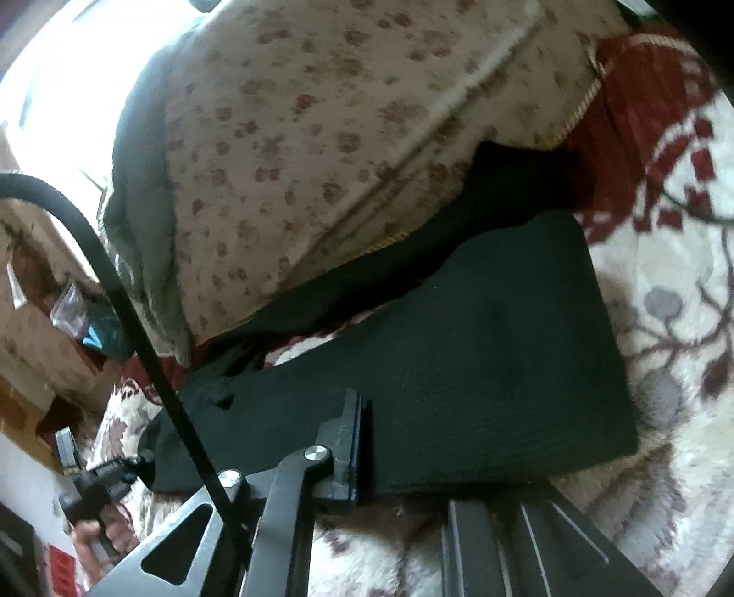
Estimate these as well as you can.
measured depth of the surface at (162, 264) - 449 millimeters.
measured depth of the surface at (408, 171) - 255 millimeters.
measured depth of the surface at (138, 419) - 498 millimeters.
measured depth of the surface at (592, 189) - 160 millimeters.
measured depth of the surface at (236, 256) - 386 millimeters.
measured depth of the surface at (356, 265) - 255 millimeters.
